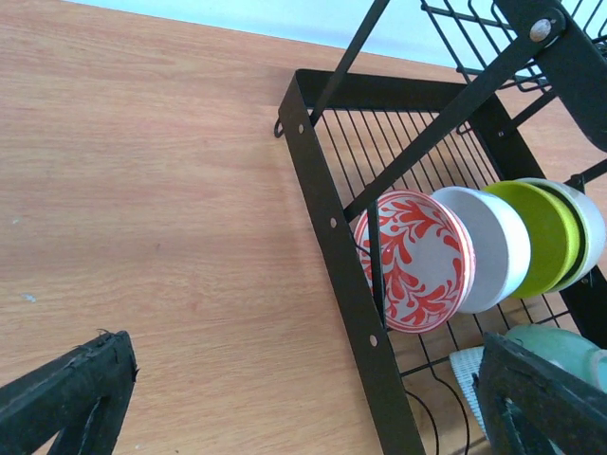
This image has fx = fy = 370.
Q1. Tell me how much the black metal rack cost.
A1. I can't tell the rack's price from a photo.

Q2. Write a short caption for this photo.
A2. Colorful dishes in a black metal rack

Q3. The white bowl located at <493, 246> from the red-patterned bowl located at <417, 262>, distance in mm? Digits only.
A3. 67

Q4. Estimate the distance between the camera and the red-patterned bowl located at <417, 262>. Measure in mm. Digits only.
A4. 337

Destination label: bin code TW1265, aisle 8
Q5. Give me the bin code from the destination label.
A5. TW1265

Q6. What depth would a depth sensor at the camera report for the white bowl located at <493, 246> in mm? Digits only.
A6. 289

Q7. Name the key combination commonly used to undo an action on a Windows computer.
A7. Ctrl+Z

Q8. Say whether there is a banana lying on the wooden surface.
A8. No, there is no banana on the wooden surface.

